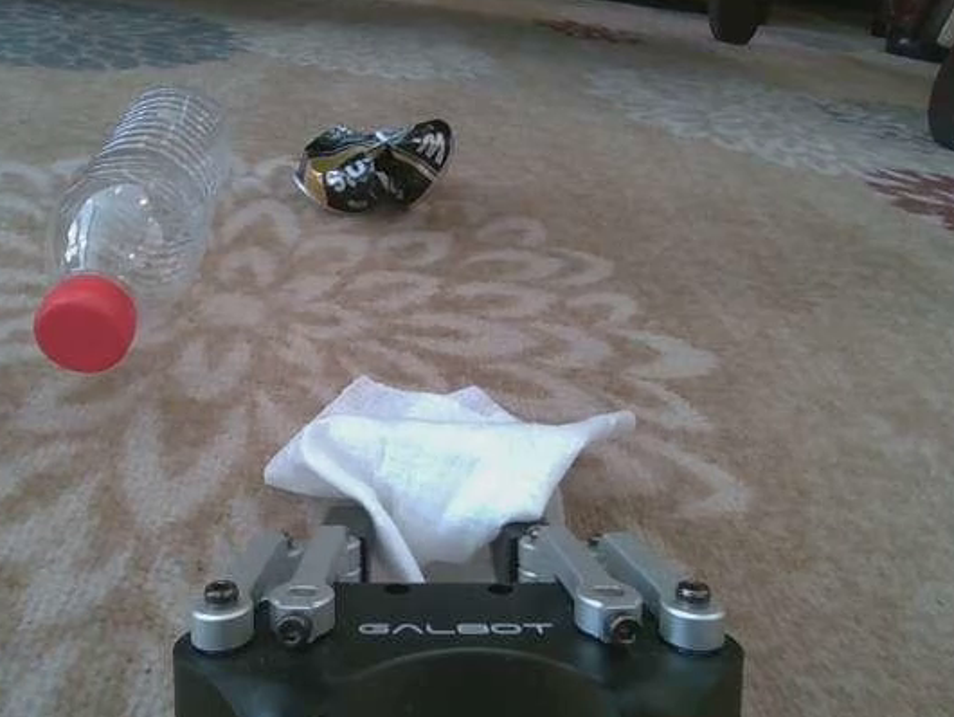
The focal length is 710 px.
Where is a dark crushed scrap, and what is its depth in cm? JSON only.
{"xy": [373, 166], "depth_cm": 40.7}
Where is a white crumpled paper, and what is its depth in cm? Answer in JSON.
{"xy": [441, 465], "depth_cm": 21.6}
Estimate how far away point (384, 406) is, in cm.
27.5
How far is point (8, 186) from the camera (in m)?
0.410
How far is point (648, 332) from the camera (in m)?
0.359
